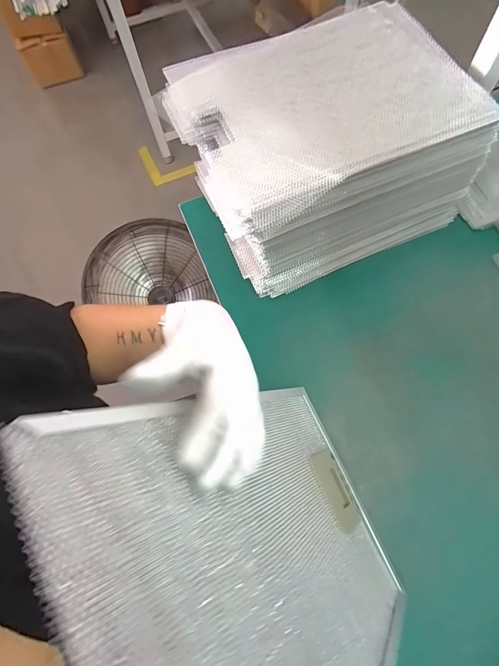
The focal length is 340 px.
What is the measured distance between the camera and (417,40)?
43.0cm

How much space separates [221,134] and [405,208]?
0.27 meters

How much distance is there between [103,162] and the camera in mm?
1773

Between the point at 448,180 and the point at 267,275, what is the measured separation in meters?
0.28

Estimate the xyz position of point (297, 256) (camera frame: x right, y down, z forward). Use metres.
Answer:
(0.067, -0.104, 0.466)

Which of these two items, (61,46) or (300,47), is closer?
(300,47)

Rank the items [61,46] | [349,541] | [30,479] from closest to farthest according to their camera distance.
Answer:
[30,479] → [349,541] → [61,46]

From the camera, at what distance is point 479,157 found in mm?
432

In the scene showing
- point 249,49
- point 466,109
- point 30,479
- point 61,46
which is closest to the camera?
point 30,479

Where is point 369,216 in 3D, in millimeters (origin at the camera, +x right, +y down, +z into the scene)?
(163, -157, 454)

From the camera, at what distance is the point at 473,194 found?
50.0cm

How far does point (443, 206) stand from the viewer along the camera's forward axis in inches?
20.12

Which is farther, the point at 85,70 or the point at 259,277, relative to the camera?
the point at 85,70

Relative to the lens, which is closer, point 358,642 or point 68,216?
point 358,642

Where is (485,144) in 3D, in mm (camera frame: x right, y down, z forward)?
(294, -234, 416)

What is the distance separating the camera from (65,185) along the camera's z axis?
5.890 feet

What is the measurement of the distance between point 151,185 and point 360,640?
1.88 meters

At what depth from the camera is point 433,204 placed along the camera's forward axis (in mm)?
490

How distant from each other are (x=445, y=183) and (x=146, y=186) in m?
1.62

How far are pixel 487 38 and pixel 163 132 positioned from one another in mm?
1403

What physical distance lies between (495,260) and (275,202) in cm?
36.9

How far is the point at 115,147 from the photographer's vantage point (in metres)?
1.72

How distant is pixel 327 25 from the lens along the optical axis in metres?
0.46
